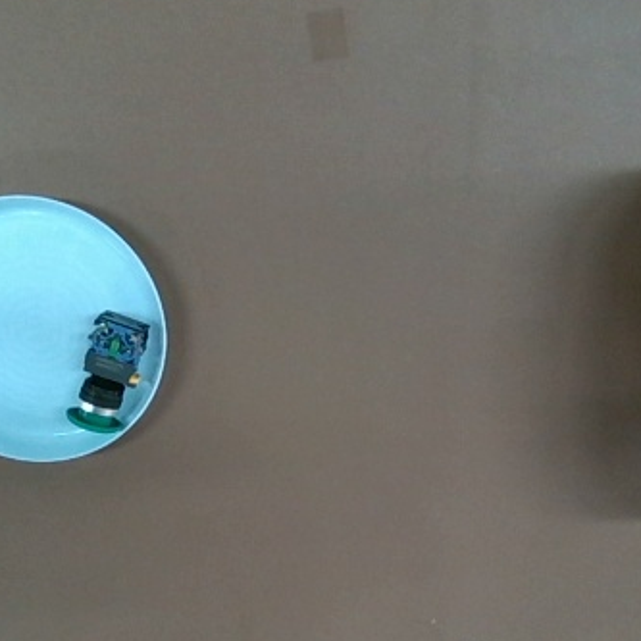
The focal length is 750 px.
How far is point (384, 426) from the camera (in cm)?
54.0
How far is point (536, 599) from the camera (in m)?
0.576
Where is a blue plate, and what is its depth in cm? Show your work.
Location: (4, 289)
Opposite edges: (30, 197), (30, 459)
Span in the image = 459 - 197 = 262 px
Real span ≈ 18.2 cm
Depth = focal length · real span / span in the image = 750 · 18.2 / 262 = 52.1 cm
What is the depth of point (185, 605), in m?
0.577
